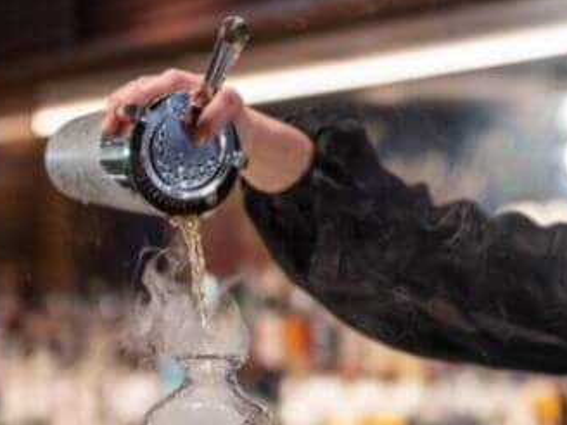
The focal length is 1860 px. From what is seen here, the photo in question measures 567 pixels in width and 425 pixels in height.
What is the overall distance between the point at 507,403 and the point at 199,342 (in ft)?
9.15

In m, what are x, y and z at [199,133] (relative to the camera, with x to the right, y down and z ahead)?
(-0.07, -0.06, 1.48)

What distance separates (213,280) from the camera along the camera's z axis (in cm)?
210

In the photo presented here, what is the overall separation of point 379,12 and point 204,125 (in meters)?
2.94

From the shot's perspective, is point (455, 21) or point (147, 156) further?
point (455, 21)

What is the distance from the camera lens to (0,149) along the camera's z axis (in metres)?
6.77

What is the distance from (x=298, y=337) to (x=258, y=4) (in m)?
1.92

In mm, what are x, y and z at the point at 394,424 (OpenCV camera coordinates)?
(263, 499, 4369)

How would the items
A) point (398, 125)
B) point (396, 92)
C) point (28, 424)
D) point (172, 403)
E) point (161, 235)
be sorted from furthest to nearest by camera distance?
point (28, 424), point (396, 92), point (398, 125), point (161, 235), point (172, 403)

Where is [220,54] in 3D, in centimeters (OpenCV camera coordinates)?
(-5, -12, 141)

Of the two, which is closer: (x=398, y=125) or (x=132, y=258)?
(x=132, y=258)

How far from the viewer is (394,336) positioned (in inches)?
79.9

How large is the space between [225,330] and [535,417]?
274cm

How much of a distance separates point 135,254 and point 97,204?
8.6 inches

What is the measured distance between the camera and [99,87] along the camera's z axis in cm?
540

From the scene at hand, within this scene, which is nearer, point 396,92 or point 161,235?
point 161,235

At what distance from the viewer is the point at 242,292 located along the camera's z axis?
4.64m

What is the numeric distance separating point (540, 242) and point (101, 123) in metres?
0.66

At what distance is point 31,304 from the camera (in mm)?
5932

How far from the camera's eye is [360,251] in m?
1.94

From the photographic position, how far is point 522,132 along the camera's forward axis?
15.2 feet

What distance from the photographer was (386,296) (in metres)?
1.97

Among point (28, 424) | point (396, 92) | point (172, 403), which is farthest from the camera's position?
point (28, 424)
